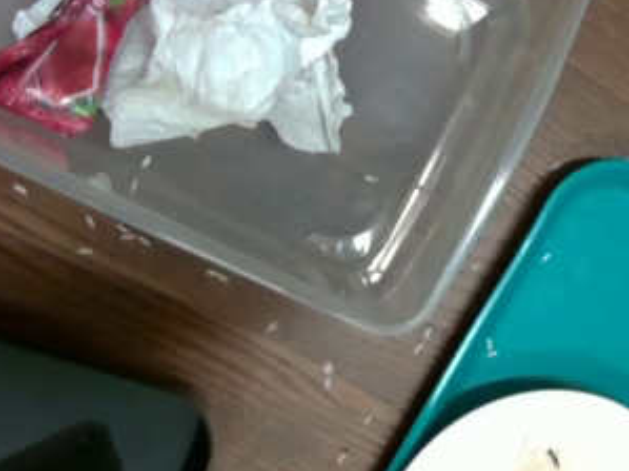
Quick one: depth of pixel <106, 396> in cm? 35.8 cm
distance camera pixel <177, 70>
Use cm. 31.5 cm
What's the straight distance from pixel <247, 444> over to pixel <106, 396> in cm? 7.2 cm
